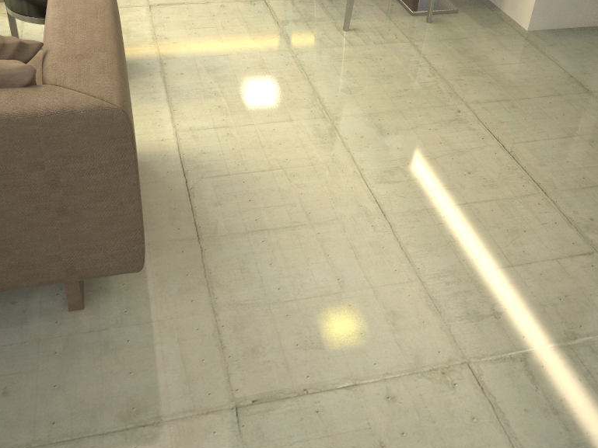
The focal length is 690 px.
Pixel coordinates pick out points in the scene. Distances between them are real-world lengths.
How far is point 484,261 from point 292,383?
0.72 m

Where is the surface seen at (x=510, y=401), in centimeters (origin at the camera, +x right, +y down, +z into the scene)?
(50, 42, 169)

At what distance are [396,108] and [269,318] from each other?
1.20 meters

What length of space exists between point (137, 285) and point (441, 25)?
7.10 feet

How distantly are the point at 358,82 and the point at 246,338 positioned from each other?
1421mm

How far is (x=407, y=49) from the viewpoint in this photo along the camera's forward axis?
10.2ft

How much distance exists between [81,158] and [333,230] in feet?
2.86

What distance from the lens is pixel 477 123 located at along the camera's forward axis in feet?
8.67

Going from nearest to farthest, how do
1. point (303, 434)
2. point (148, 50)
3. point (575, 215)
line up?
1. point (303, 434)
2. point (575, 215)
3. point (148, 50)

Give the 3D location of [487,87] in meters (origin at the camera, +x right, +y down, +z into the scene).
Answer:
(0.80, -0.58, 2.87)

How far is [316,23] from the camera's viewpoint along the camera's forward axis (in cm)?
326

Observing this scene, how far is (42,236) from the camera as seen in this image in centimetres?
159

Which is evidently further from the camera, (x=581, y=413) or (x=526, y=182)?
(x=526, y=182)

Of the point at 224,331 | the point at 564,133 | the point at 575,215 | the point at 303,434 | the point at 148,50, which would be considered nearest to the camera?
the point at 303,434

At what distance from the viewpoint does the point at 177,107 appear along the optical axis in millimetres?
2607

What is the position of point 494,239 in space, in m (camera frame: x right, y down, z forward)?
(0.60, 0.05, 2.13)

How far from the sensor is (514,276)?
6.61 ft

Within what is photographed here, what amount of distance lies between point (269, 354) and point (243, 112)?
114 cm

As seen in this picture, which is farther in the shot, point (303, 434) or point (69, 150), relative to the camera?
point (303, 434)

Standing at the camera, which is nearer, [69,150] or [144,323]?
[69,150]

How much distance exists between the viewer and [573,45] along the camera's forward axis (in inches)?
127

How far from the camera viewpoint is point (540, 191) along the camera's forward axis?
2.33 meters

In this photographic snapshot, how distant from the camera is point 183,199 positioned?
219 cm
